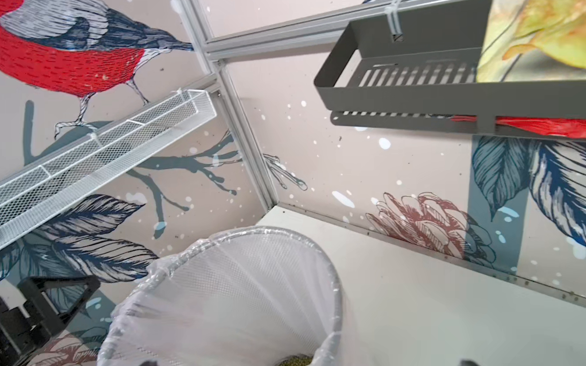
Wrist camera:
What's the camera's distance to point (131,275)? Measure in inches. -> About 26.9in from the camera.
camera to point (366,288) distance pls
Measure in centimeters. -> 56.6cm, roughly.
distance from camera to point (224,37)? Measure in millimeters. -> Somewhere near 670mm.
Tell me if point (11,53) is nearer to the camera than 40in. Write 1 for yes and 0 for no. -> 1
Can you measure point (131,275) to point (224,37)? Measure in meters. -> About 0.536m, straight-line.
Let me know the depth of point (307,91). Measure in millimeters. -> Roughly 628mm.
